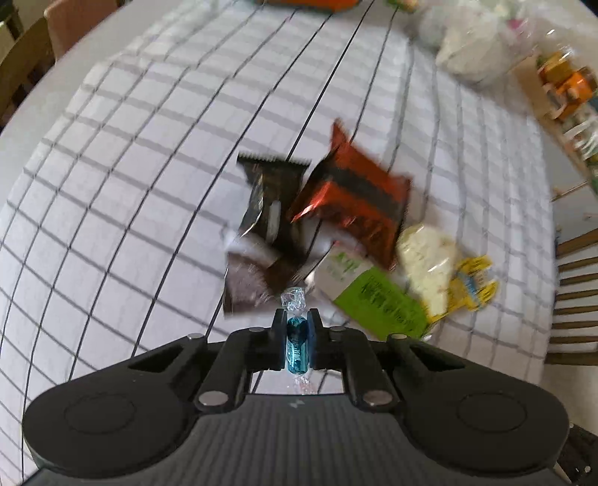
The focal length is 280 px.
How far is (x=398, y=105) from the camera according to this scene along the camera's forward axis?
0.29 meters

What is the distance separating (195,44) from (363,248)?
0.993ft

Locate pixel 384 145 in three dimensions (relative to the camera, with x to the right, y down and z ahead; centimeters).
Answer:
(9.1, -10.7, 26.3)

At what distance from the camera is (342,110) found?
26.6 cm

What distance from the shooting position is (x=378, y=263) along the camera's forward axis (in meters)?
0.22

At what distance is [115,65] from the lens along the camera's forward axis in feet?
0.72

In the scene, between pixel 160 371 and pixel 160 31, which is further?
pixel 160 31

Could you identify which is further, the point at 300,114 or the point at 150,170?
the point at 300,114

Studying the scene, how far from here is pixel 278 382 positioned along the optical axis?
7.53 inches

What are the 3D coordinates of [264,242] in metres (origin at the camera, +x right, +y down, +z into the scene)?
(-0.021, -0.005, 0.189)

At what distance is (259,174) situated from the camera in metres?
0.20

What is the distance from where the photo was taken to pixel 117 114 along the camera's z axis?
0.21 metres

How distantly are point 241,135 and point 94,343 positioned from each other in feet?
0.71

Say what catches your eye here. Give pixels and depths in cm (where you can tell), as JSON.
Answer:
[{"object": "small blue wrapped candy", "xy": [296, 343]}, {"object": "green packet", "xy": [378, 303], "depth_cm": 20.2}, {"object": "orange-red packet", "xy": [355, 202], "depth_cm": 18.7}, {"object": "black packet", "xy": [274, 194], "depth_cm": 19.4}, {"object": "cream packet", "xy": [426, 257], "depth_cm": 18.6}, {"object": "yellow sachet", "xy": [475, 288], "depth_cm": 23.5}]

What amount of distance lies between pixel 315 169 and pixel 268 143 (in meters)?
0.07

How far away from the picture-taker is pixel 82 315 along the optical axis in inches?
6.68

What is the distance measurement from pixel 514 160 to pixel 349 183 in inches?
13.99

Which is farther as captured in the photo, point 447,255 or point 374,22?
point 374,22
